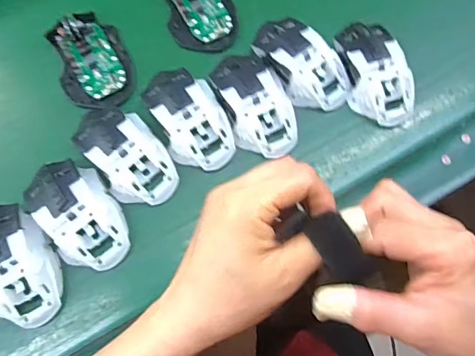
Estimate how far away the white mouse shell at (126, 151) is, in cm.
43.0
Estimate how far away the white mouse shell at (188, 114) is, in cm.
44.0
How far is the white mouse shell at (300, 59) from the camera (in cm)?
46.0
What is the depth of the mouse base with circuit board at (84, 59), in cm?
46.8
